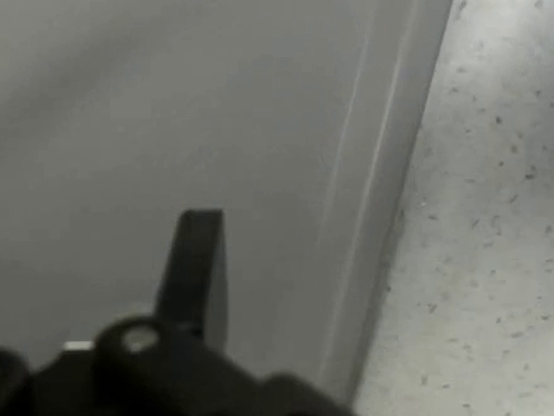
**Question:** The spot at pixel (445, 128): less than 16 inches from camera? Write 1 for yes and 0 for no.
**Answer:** 1

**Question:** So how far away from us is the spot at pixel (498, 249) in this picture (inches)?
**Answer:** It's 12.7 inches away.

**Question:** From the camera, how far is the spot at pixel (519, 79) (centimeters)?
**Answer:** Approximately 29.7 centimeters.

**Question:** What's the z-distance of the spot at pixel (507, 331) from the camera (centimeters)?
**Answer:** That's 33.5 centimeters.

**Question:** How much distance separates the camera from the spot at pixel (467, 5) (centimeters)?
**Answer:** Roughly 28.7 centimeters from the viewpoint.

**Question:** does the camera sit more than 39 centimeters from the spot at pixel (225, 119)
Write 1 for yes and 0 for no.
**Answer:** 0

